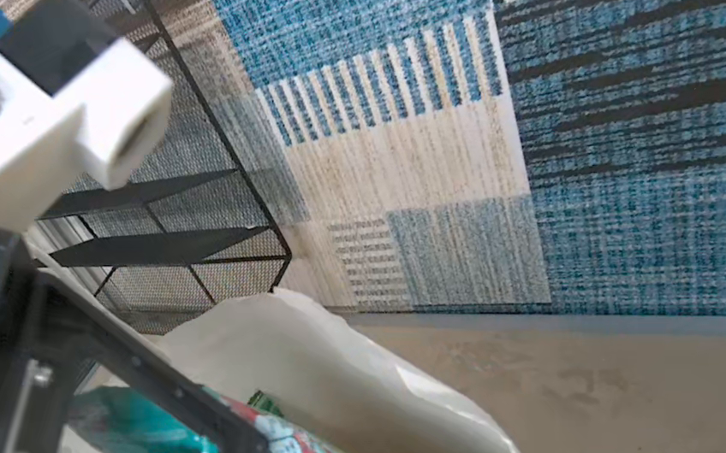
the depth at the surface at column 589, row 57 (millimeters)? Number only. 466
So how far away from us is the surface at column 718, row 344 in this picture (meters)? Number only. 0.492
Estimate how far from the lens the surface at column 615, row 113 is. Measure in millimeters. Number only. 482
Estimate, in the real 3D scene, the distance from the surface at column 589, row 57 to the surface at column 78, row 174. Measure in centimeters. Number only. 38.6
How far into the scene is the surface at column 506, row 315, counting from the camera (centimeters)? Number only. 59.6
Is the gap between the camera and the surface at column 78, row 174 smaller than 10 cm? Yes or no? no
